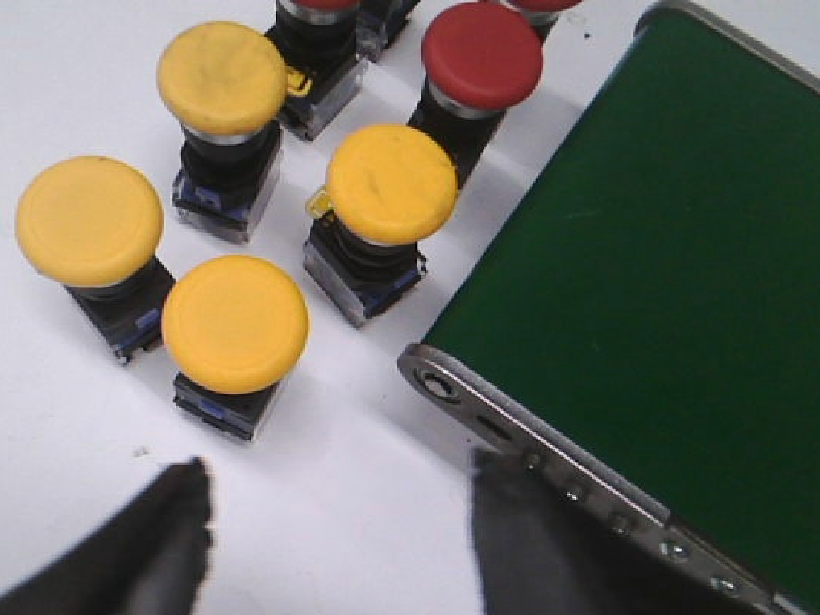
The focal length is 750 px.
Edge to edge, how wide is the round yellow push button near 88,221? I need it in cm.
3.8
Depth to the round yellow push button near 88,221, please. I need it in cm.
20.3
